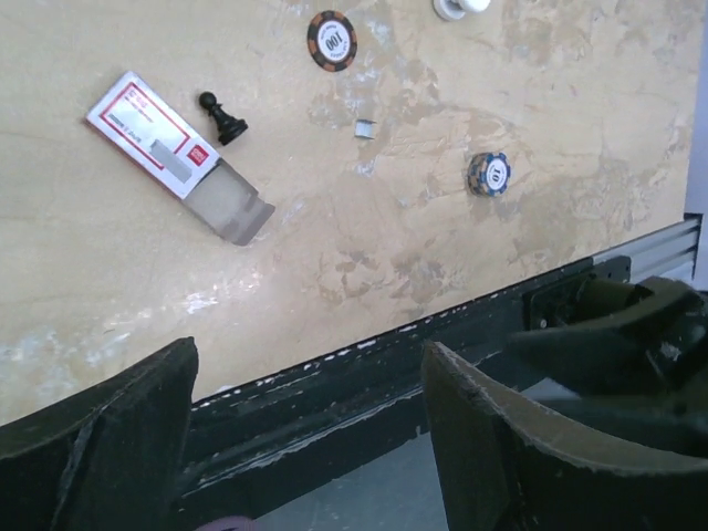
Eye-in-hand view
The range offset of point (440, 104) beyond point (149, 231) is 114 millimeters.
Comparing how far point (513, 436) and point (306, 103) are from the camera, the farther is point (306, 103).
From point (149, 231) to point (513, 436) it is 264 millimeters.
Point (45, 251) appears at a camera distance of 258 millimeters.
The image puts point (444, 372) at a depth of 121 millimeters.
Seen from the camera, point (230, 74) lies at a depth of 300 millimeters.
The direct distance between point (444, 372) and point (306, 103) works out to 260 millimeters.
